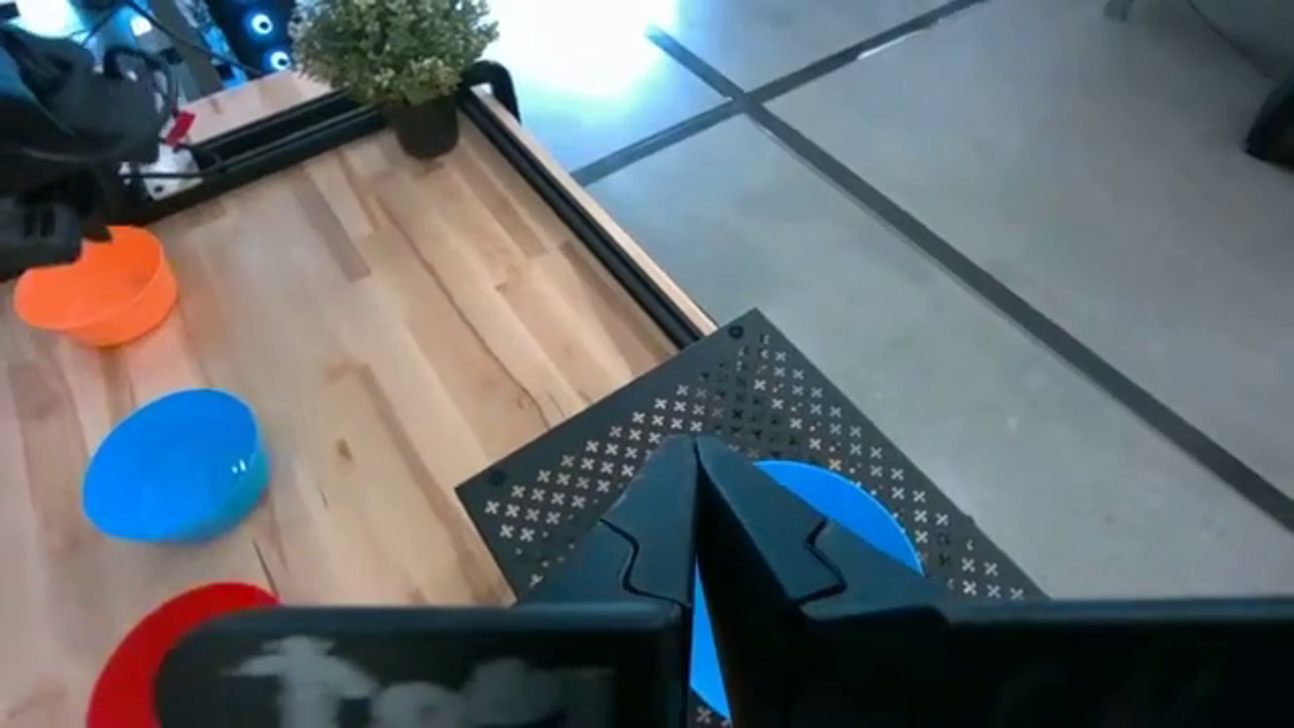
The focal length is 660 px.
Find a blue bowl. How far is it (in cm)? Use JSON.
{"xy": [176, 476], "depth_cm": 50.8}
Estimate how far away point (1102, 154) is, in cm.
194.6
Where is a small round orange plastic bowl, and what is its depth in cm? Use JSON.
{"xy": [102, 300], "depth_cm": 59.6}
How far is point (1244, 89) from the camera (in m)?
2.083
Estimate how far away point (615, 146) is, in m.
2.004
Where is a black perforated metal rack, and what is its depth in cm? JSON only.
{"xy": [738, 387], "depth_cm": 39.2}
